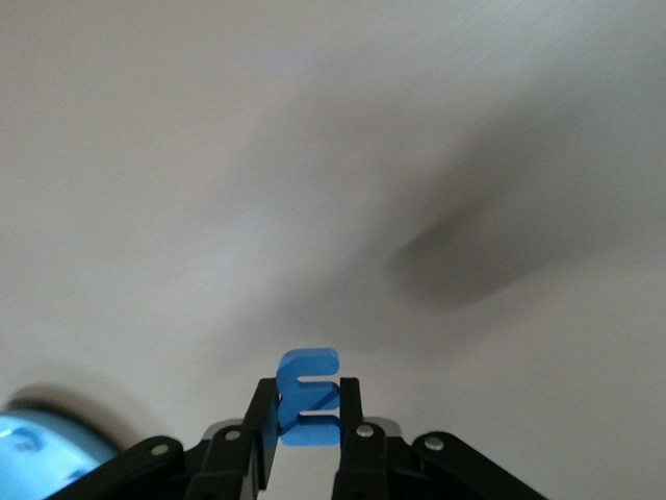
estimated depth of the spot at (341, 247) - 19 cm
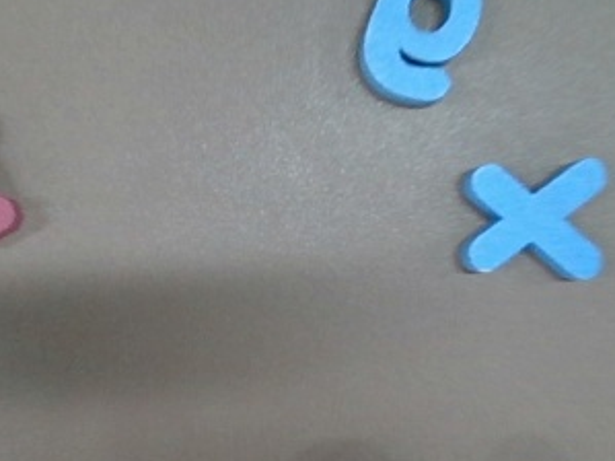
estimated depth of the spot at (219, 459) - 20 cm
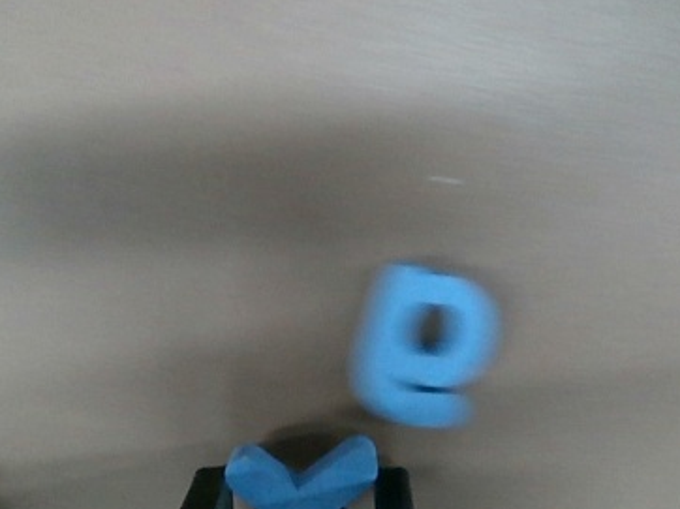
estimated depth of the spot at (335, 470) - 15 cm
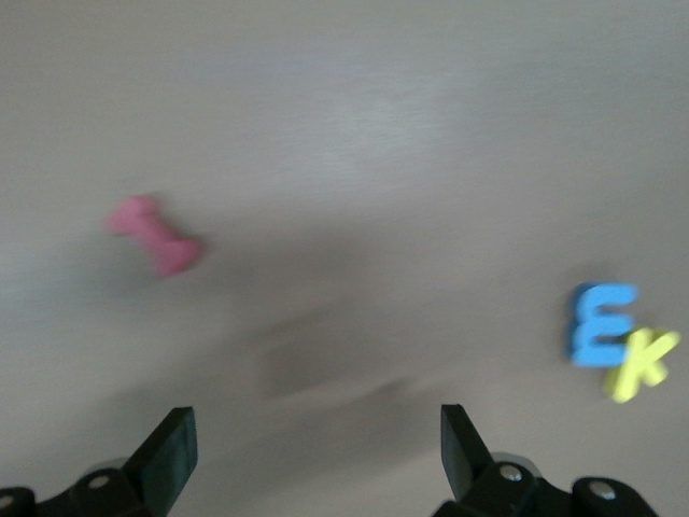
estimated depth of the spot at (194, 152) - 16 cm
